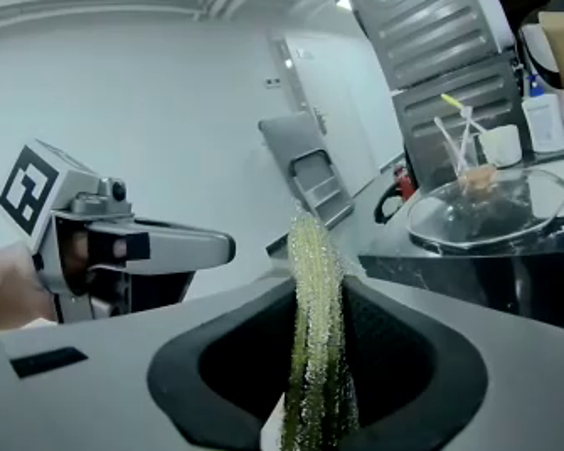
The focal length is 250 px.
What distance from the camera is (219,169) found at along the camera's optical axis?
1956 mm

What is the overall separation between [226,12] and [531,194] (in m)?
2.584

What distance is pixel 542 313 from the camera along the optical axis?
0.248 m

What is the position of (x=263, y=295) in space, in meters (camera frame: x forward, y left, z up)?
(0.101, 0.007, -0.027)

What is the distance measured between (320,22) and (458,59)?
273.5 cm

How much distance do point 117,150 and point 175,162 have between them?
1.340 ft

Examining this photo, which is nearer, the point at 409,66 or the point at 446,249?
the point at 446,249

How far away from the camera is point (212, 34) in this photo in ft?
6.043

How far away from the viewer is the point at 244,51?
79.73 inches

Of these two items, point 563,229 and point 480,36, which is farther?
point 480,36

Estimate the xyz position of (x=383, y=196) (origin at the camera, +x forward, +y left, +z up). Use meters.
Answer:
(1.517, -0.631, 0.166)

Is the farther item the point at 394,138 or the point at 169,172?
the point at 394,138

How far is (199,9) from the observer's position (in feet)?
5.412

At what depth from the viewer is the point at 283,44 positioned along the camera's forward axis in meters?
2.241

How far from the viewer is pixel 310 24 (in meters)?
2.441

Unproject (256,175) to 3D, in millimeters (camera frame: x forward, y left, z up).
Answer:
(2135, 218, 408)

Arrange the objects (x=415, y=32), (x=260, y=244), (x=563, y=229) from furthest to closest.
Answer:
(x=260, y=244), (x=415, y=32), (x=563, y=229)

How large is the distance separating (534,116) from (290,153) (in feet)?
6.020

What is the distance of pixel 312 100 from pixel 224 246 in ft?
8.733

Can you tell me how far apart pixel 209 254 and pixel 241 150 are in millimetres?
1983

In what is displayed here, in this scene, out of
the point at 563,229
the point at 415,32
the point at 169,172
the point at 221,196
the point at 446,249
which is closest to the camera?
the point at 563,229

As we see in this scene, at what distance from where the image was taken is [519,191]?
0.351 meters

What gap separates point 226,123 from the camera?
197.0cm
